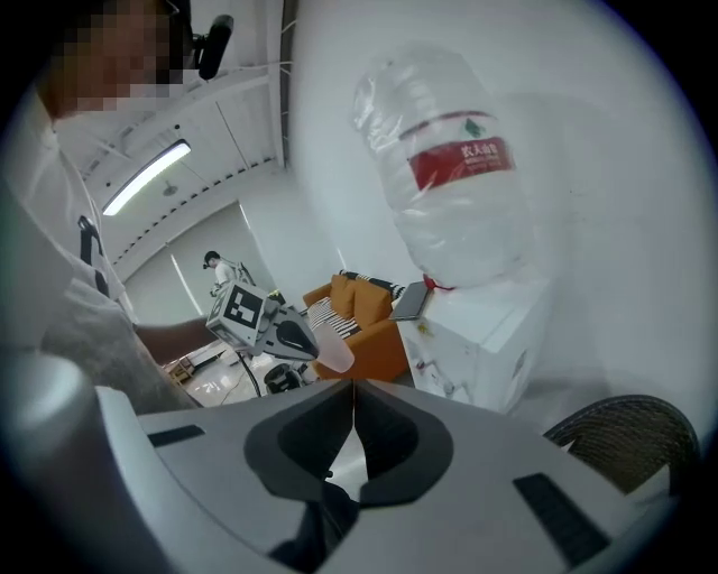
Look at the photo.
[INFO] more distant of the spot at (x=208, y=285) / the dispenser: the spot at (x=208, y=285)
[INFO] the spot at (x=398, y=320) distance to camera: 14 inches
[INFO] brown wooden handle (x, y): not in the image
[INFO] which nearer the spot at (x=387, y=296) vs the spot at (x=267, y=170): the spot at (x=387, y=296)
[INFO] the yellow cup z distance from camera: not in this picture
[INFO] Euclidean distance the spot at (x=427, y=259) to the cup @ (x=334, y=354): 11 inches
